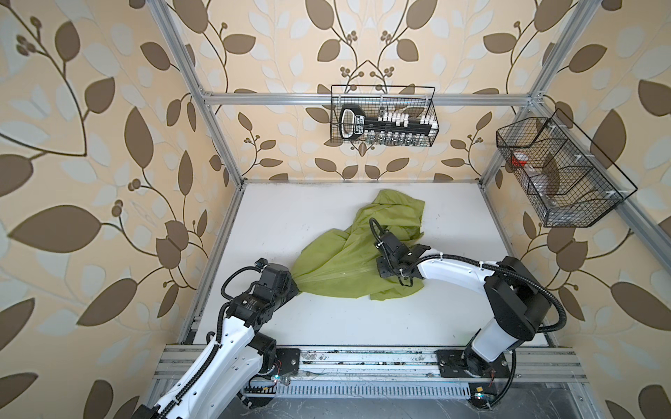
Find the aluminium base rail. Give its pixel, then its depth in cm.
(318, 364), 76.8 cm
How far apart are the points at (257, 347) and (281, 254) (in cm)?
36.9
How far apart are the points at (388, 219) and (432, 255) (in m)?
0.349
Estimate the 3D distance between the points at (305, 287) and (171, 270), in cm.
42.4
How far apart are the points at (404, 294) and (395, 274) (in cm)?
20.9
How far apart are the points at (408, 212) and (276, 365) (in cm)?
68.7
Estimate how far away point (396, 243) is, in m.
0.718
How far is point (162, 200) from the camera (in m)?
0.770
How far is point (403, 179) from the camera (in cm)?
127.0
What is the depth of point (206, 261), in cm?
102.1
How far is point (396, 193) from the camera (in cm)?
112.3
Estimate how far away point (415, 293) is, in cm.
85.6
